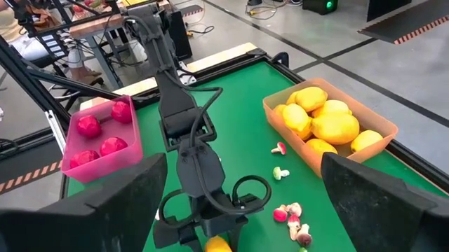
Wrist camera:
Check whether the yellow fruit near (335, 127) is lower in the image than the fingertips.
no
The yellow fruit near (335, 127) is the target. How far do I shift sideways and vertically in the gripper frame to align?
229 millimetres right, then 120 millimetres down
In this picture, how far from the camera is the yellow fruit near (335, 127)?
493 millimetres
